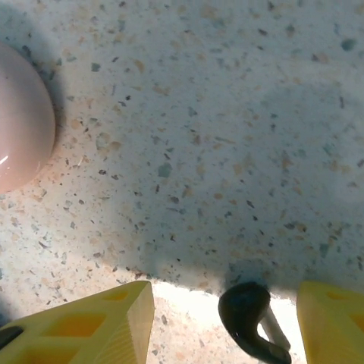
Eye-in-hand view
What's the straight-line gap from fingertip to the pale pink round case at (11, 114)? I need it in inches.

My estimate: 3.2 inches.

